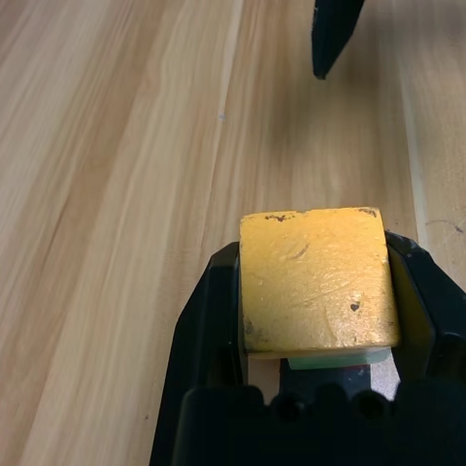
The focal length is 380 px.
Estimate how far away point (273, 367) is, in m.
0.206
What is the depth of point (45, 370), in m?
0.223
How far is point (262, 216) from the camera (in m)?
0.119
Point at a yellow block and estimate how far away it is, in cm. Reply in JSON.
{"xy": [317, 298], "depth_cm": 10.7}
